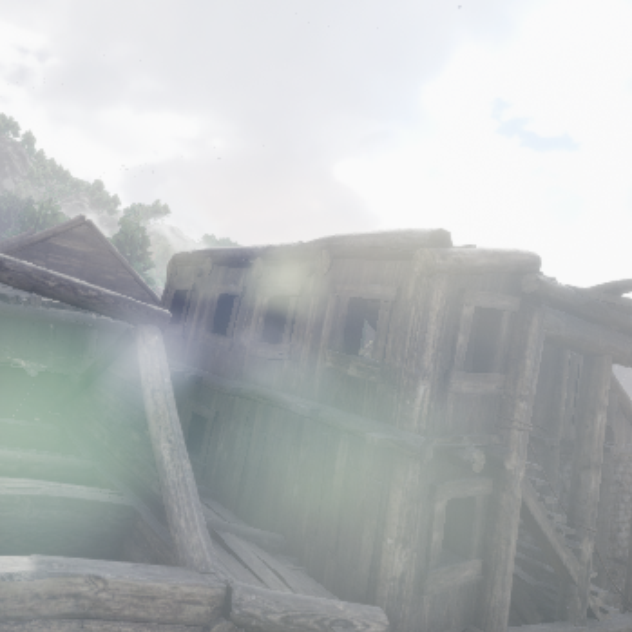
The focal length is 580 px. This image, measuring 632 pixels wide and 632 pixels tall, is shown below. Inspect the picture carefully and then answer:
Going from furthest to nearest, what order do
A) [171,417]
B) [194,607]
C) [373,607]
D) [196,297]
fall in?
[196,297] > [171,417] > [373,607] > [194,607]

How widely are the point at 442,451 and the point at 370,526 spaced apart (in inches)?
59.2

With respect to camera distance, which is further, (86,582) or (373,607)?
(373,607)

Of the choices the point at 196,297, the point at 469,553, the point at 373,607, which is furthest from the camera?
the point at 196,297

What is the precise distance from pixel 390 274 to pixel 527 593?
29.4 feet

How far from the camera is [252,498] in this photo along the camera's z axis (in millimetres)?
10565

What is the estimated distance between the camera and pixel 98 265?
2330cm

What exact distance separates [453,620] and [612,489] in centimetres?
886

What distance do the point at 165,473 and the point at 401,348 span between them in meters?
3.76

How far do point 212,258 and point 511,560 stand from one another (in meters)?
8.56

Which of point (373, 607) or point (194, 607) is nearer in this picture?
point (194, 607)

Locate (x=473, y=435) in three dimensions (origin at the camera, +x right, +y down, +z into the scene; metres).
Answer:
(2.27, 1.79, 9.12)

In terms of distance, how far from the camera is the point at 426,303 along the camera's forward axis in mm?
8522

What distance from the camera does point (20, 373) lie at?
11367 millimetres

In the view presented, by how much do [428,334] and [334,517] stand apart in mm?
3118

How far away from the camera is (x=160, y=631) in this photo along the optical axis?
219 inches

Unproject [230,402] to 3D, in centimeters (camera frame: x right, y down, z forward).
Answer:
(-179, 180, 1176)

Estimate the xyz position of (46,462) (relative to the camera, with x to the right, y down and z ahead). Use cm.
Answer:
(-441, 242, 891)

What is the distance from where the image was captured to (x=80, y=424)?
433 inches

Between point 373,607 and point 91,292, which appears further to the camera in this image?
point 91,292

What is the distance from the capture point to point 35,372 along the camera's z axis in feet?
36.8

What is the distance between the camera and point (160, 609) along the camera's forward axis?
559cm

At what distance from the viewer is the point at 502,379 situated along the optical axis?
376 inches
